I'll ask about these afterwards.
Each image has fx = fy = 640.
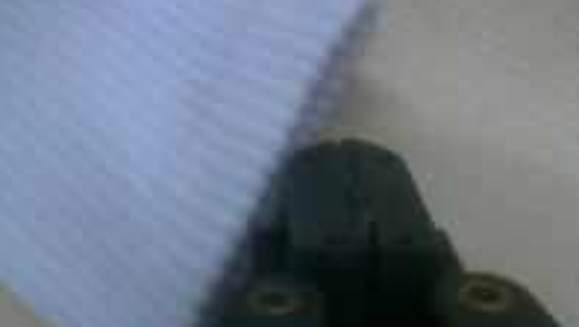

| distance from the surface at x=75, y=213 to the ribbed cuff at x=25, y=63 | 3 cm |
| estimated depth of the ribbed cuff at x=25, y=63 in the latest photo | 11 cm |
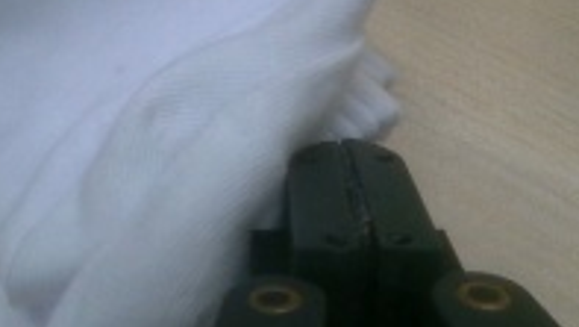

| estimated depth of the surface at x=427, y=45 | 13 cm |
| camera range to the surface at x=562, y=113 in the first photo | 11 cm |
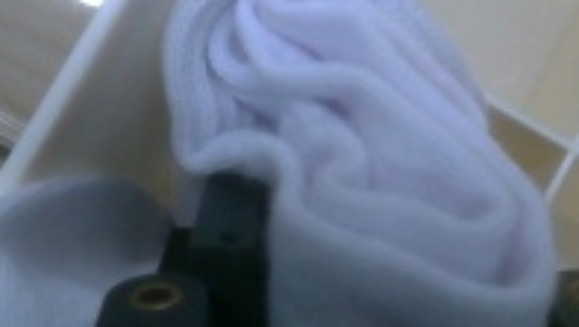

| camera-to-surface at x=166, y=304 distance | 7 cm |
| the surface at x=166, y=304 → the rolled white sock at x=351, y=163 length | 3 cm |
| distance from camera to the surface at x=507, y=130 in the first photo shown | 11 cm |
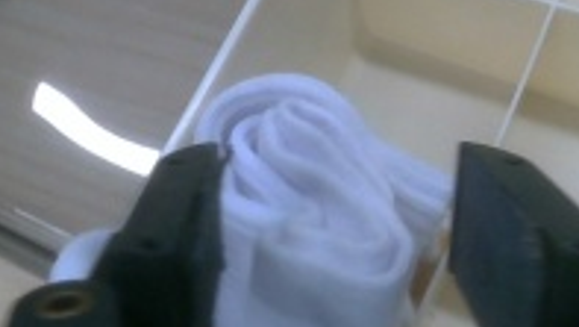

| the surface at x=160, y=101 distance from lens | 23 cm |
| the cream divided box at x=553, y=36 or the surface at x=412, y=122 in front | the cream divided box at x=553, y=36 |
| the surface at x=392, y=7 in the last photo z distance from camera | 19 cm |
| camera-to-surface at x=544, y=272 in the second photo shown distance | 12 cm |
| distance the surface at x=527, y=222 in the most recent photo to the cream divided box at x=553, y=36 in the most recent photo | 11 cm |
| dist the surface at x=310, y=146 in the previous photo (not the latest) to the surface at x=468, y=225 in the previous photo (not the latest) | 2 cm |
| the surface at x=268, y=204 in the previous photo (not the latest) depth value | 8 cm |
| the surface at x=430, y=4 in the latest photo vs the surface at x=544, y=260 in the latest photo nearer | the surface at x=544, y=260 in the latest photo |
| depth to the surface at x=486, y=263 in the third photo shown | 7 cm |
